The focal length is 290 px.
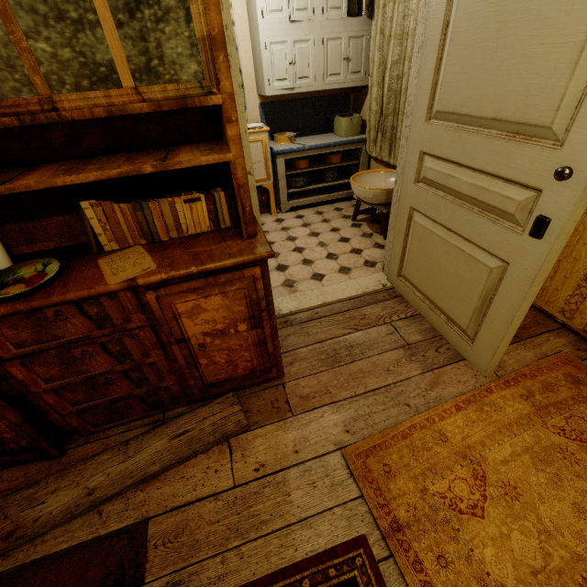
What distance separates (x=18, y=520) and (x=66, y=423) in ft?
1.39

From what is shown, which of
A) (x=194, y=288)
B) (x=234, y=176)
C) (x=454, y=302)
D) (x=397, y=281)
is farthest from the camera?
(x=397, y=281)

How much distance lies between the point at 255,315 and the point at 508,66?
1599 mm

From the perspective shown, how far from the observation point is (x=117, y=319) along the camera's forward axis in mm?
1356

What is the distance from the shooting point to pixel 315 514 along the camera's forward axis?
1.34 m

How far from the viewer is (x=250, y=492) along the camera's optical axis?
1428 mm

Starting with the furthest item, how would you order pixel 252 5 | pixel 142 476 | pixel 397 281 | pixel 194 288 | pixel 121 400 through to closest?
pixel 252 5 → pixel 397 281 → pixel 121 400 → pixel 142 476 → pixel 194 288

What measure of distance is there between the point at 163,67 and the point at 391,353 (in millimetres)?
1932

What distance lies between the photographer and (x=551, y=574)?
3.70 ft

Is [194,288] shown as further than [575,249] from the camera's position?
No

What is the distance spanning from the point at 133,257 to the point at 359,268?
2057 mm

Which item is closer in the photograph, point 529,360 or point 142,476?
point 142,476

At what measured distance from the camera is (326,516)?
133cm

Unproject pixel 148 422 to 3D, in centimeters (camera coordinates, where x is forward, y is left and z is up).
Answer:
(176, 87, -77)

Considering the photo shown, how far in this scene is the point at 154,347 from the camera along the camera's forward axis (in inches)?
58.0

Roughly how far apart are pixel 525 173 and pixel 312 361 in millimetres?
1525

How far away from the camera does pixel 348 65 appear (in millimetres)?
3414

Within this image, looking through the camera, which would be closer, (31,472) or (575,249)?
(31,472)

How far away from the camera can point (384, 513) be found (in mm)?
1315

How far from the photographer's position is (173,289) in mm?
1322

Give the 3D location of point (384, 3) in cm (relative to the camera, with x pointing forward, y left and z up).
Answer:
(292, -91, 289)

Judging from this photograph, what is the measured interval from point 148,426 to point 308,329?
122 cm

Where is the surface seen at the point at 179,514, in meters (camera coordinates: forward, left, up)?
(1.38, 0.54, -1.04)
